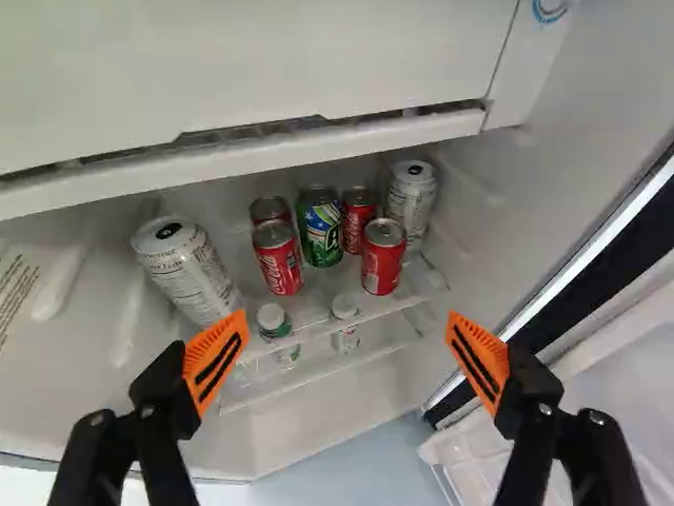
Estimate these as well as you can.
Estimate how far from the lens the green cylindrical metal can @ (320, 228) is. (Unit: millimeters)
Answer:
339 mm.
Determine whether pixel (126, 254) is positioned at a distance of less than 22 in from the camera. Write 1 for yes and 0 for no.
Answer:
1
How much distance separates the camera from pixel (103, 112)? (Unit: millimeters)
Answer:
113 mm.
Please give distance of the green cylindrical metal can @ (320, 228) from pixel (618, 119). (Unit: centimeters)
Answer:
28.3 cm.
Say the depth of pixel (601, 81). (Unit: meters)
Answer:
0.155 m.
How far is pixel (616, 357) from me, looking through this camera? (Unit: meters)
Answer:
0.187 m.
